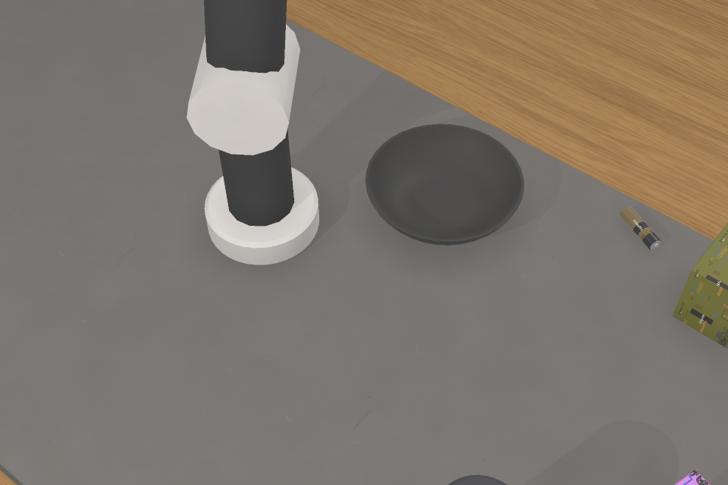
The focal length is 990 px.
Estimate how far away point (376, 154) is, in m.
1.019
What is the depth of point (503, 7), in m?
2.368
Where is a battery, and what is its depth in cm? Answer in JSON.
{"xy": [640, 228], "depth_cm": 99.2}
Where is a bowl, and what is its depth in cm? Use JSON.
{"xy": [444, 183], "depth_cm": 104.3}
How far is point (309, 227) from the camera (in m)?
0.975
